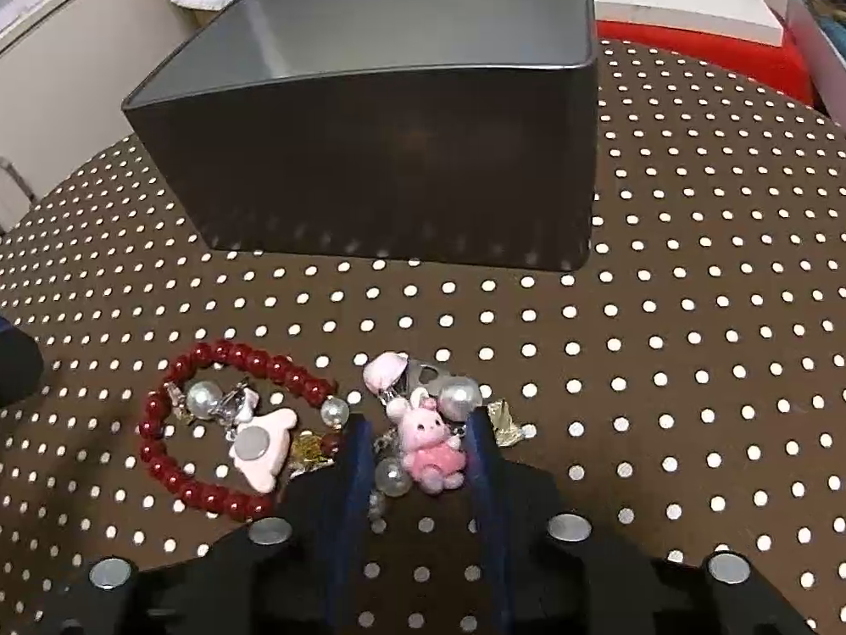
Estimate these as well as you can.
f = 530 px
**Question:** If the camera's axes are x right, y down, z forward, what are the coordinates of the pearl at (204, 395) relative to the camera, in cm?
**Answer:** (-6.1, 2.6, 14.2)

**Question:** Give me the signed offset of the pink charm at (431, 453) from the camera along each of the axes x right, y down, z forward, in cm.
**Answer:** (0.4, 3.4, 11.9)

